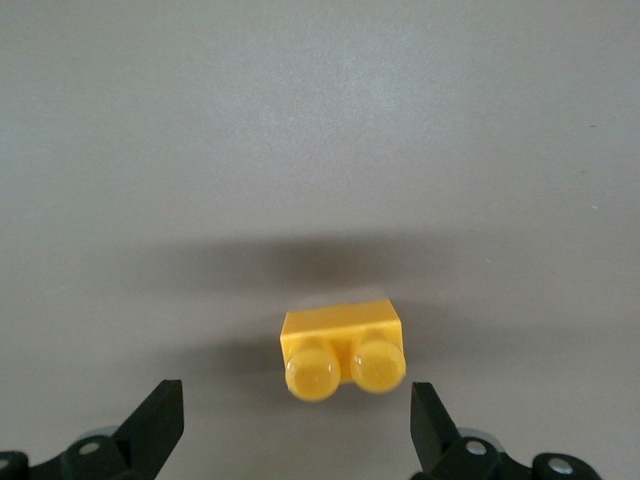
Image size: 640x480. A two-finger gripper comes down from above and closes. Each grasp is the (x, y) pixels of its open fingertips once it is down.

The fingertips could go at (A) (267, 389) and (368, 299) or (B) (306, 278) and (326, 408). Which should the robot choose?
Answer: B

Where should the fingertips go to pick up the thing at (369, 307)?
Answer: [[335, 296], [347, 385]]

